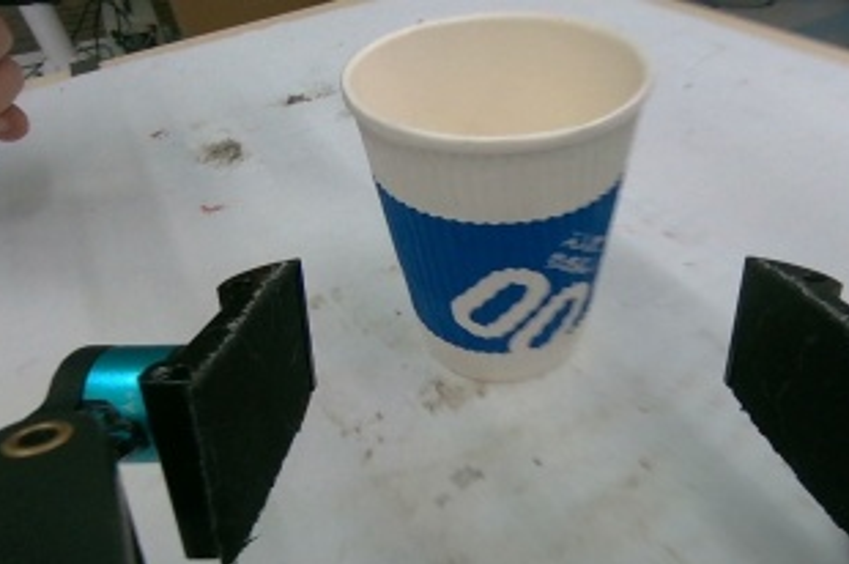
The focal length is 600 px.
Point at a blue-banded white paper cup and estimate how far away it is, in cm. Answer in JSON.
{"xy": [497, 97], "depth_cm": 18.4}
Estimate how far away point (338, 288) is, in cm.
23.2
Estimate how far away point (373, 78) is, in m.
0.159
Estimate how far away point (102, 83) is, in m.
0.396
